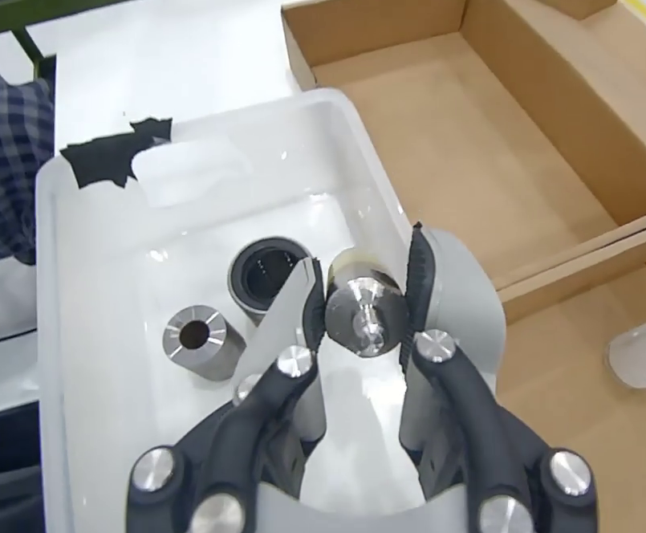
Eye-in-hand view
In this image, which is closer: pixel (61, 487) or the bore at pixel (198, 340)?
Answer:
Pixel (61, 487)
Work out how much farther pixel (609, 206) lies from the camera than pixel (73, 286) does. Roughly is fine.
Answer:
~6 cm
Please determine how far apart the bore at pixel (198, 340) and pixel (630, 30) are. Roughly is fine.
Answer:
~62 cm
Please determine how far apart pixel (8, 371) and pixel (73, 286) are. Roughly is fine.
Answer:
~40 cm
